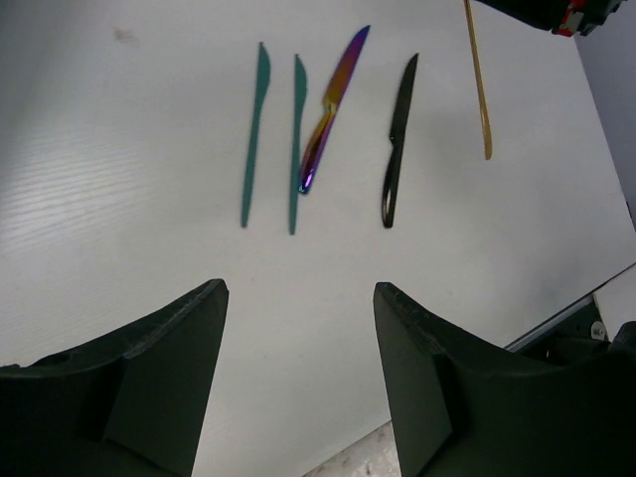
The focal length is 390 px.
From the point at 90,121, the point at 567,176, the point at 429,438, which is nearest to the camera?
the point at 429,438

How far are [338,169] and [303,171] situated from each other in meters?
0.040

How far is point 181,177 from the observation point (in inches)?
13.70

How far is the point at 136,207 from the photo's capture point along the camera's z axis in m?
0.332

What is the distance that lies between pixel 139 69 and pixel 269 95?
0.120m

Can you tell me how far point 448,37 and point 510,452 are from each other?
0.533 m

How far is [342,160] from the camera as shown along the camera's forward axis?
0.410m

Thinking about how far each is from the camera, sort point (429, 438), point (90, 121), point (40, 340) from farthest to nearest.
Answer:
point (90, 121), point (40, 340), point (429, 438)

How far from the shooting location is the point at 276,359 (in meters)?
0.366

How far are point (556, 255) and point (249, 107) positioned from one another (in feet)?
1.443

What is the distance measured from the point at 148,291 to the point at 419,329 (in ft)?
0.948

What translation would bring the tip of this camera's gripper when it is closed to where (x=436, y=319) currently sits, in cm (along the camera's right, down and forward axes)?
(3.8, 0.3, -4.7)

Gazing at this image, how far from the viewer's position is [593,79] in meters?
0.606

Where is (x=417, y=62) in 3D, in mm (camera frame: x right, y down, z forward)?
(123, -217, 459)

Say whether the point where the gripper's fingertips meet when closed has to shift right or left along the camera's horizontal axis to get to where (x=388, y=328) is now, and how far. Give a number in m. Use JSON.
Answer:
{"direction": "right", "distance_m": 0.029}

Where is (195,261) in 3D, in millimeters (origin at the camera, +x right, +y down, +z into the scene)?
(-106, 15, 346)

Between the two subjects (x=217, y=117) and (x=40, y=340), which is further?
(x=217, y=117)

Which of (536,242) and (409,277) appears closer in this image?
(409,277)

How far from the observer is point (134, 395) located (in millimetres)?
77

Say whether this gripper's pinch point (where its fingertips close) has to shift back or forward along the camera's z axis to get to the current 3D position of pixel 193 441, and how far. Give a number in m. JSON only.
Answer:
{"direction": "back", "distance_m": 0.035}

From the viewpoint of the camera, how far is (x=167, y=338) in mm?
94

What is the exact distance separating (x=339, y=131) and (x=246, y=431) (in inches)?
12.15

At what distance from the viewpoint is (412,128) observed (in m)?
0.448

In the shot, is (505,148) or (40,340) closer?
(40,340)

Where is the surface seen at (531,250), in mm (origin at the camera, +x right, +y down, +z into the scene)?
(283, 8, 502)

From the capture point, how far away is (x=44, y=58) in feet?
1.034

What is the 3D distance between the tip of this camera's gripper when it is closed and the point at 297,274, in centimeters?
23.2
